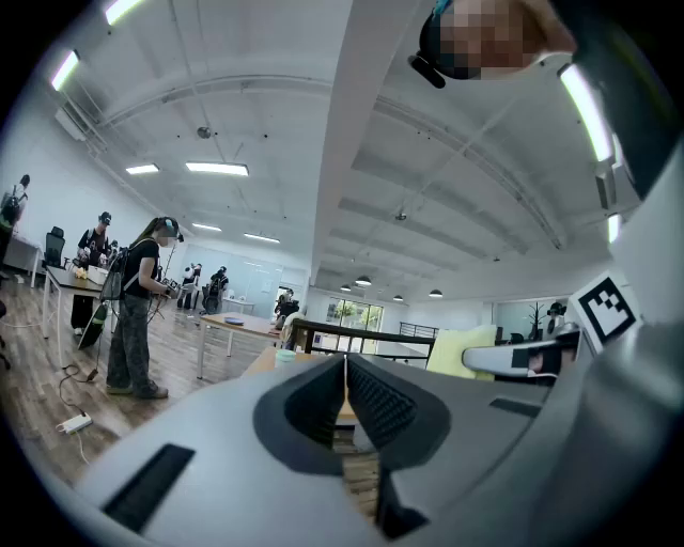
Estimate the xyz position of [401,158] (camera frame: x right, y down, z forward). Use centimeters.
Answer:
(94.8, -189.1, 219.3)

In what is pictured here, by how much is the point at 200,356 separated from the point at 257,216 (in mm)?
4585

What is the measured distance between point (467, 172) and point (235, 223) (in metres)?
6.585

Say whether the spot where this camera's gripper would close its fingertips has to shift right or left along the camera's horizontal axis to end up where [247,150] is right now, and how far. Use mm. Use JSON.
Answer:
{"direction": "left", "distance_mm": 1803}

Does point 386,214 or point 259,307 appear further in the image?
point 259,307

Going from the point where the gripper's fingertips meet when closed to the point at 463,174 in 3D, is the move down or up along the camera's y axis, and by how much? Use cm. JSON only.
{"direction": "up", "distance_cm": 174.7}

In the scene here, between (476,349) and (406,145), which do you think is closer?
(476,349)

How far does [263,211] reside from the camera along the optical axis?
14.780ft

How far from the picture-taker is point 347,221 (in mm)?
4398

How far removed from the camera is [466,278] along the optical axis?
5019 millimetres

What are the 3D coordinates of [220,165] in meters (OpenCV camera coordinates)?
(-1.758, -1.593, 1.725)

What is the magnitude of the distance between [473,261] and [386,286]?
335.3 centimetres

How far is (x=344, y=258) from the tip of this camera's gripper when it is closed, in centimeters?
596.8

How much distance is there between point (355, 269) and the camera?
6.219 metres

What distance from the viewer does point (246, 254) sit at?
5.076 metres

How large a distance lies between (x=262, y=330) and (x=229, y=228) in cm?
508.4

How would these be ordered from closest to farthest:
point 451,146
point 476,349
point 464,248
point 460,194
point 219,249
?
point 476,349, point 451,146, point 460,194, point 464,248, point 219,249

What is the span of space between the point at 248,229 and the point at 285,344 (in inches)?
206.23

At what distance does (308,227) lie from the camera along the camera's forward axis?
515.1 cm

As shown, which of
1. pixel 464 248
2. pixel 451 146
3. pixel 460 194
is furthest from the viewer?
pixel 464 248

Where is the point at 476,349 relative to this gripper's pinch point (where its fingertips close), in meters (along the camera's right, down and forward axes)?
(0.144, 0.032, 0.033)

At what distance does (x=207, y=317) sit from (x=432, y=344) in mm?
2539

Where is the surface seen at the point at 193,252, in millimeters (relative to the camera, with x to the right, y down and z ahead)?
(-5027, -766, 4294)

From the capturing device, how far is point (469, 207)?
8.984 feet

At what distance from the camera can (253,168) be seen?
2.816 m

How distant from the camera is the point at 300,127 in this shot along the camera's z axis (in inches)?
75.28

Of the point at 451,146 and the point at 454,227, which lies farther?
the point at 454,227
